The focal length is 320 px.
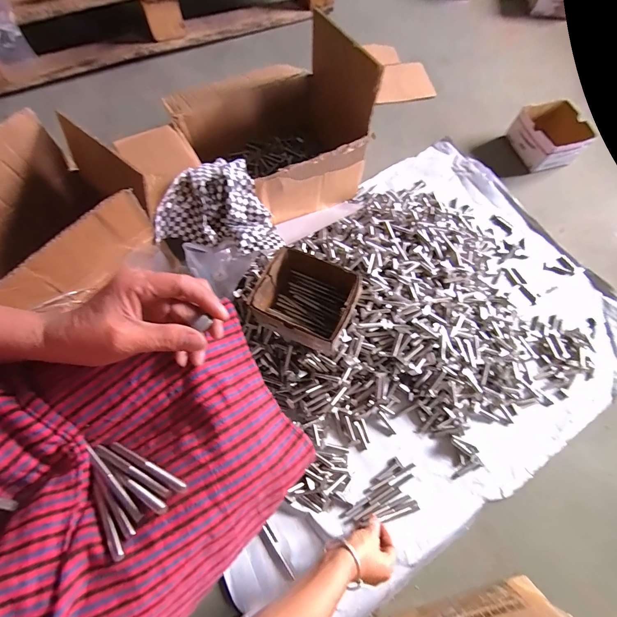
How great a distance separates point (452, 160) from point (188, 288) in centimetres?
87.0

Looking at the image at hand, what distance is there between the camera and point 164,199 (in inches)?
21.06

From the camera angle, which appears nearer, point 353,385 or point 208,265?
point 353,385

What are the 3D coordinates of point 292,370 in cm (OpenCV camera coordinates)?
(-2.9, 11.5, 58.6)

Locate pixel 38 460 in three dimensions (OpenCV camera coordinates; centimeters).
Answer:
(-22.3, 12.6, 26.0)

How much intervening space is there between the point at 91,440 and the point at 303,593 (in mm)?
282

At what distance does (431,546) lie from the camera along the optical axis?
529 mm

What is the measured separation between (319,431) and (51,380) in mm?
435

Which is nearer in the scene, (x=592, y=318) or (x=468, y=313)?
(x=468, y=313)

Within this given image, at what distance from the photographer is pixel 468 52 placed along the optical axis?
3.502 ft

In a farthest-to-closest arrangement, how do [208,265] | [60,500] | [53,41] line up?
1. [53,41]
2. [208,265]
3. [60,500]

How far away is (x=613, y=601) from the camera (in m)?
0.554

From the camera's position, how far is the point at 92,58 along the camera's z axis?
92.2 cm

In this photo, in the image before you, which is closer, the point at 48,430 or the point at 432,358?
the point at 48,430

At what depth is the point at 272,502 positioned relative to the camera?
0.937ft

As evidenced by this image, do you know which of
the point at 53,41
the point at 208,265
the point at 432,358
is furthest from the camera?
the point at 53,41

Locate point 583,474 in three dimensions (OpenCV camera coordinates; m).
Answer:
(0.522, 0.316, 0.599)

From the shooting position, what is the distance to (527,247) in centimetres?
76.1

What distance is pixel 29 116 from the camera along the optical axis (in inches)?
19.25

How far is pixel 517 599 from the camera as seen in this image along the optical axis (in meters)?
0.463

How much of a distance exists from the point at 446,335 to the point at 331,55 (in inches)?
23.50

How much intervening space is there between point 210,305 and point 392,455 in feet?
1.629

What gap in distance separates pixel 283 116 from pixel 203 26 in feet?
1.873
